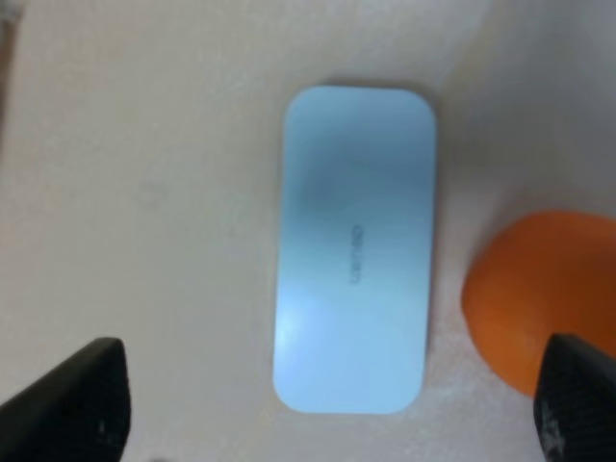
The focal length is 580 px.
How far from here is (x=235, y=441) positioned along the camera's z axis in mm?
206

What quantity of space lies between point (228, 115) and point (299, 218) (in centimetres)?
4.5

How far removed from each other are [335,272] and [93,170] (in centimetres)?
9.3

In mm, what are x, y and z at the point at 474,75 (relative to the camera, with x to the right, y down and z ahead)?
(60, -54, 210)

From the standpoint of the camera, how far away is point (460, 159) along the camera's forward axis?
0.685 ft

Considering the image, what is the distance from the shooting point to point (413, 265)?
20.4cm

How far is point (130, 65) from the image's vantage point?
21.1 cm

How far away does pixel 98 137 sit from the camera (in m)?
0.210

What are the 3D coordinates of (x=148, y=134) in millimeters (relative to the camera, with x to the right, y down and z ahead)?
(-56, -33, 210)

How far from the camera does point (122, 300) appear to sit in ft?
0.686

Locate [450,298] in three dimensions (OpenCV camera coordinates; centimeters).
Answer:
(5.1, 2.5, 20.8)

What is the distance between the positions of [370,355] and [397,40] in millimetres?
112

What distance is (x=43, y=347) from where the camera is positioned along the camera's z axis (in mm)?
209

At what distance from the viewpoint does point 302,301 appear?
204 millimetres

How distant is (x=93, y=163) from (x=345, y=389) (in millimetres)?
119

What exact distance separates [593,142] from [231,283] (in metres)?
0.138

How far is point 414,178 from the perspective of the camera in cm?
20.5
